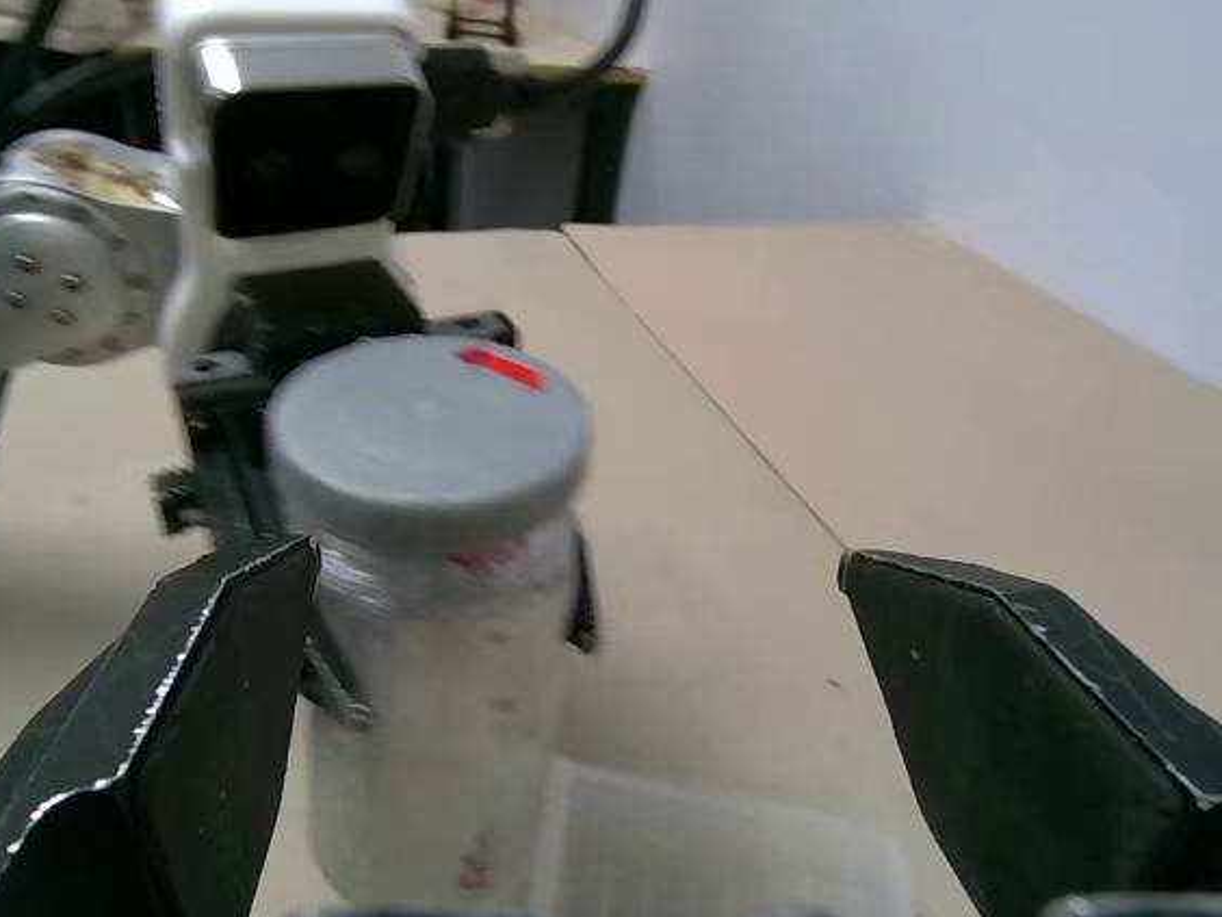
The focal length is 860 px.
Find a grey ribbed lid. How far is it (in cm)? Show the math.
Pixel: (414, 445)
Endpoints: (269, 445), (588, 445)
Apparent size = 588 - 269 = 319 px
Actual size: about 4.8 cm
Depth = focal length * actual size / apparent size = 860 * 4.8 / 319 = 12.9 cm
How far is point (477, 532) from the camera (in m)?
0.120
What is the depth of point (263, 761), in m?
0.081
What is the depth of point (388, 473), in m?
0.122
